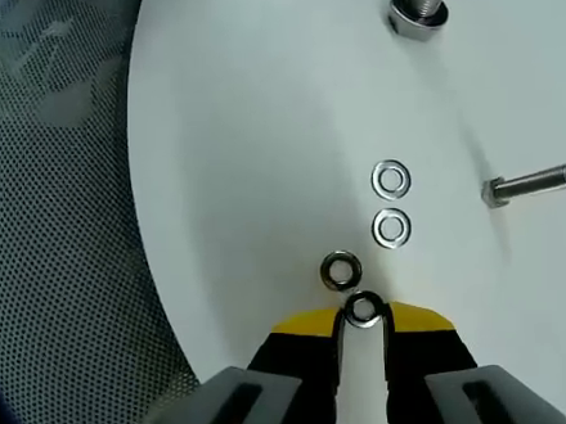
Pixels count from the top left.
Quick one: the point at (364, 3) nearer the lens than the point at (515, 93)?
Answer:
no
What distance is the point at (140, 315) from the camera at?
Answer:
That's 15 centimetres.
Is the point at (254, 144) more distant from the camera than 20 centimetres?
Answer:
no
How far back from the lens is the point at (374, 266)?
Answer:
Estimated at 12 centimetres.
